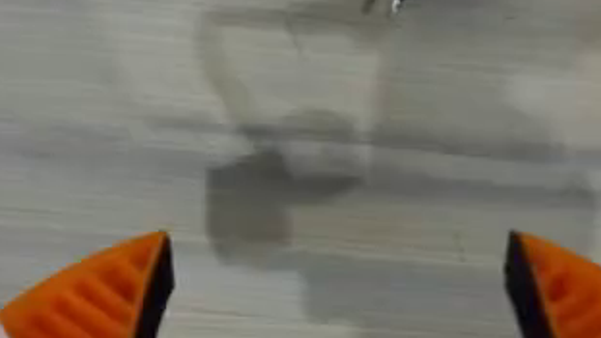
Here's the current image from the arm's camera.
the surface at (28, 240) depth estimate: 358 millimeters.
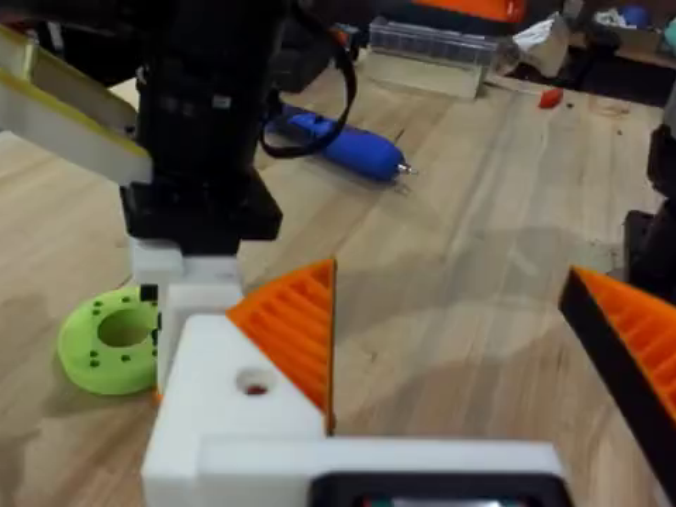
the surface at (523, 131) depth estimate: 732 millimeters.
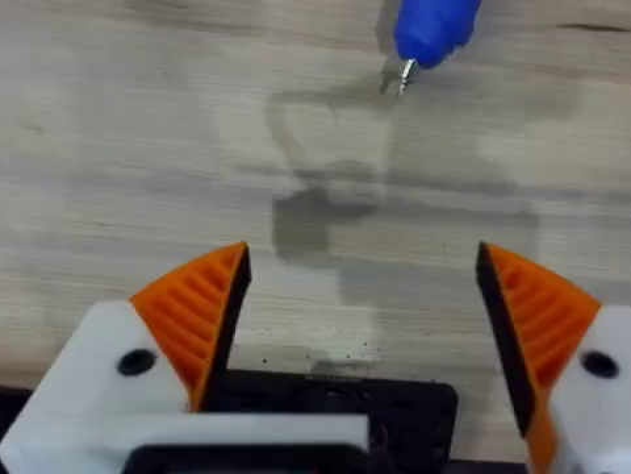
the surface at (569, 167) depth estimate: 340 millimeters.
